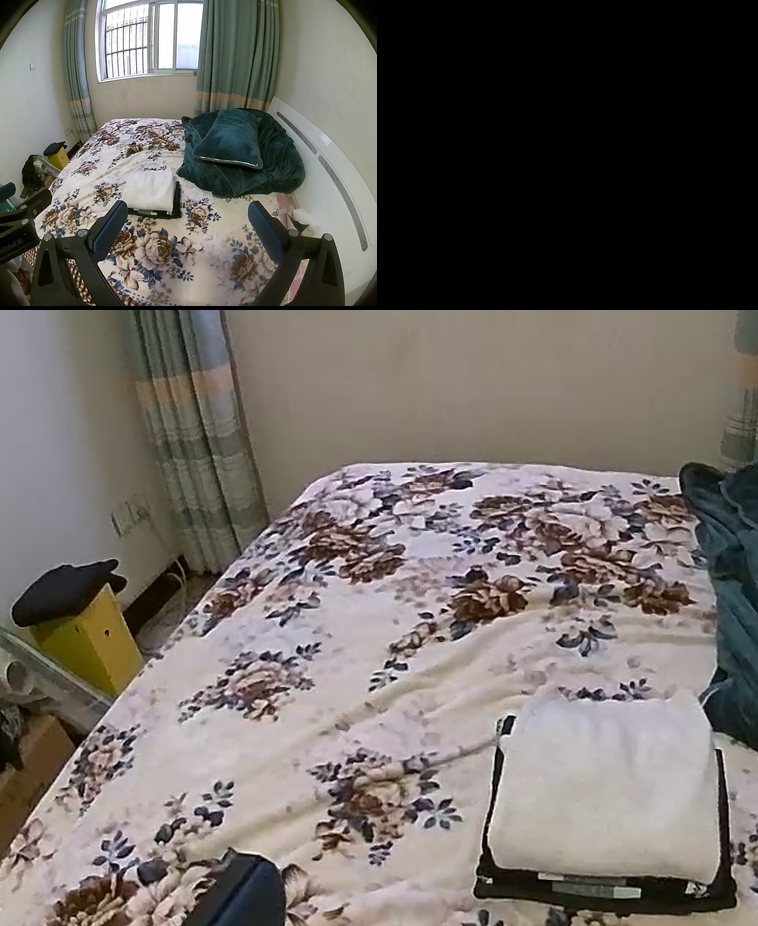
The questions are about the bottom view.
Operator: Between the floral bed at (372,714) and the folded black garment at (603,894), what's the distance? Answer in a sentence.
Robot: That's roughly 47 cm.
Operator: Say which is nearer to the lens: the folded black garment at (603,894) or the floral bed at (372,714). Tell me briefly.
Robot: Should be the folded black garment.
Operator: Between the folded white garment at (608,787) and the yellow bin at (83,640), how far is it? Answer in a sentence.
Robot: They're about 160 cm apart.
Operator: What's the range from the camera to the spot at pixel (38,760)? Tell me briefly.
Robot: Close to 158 cm.
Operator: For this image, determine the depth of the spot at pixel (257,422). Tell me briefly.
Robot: Looks like 225 cm.
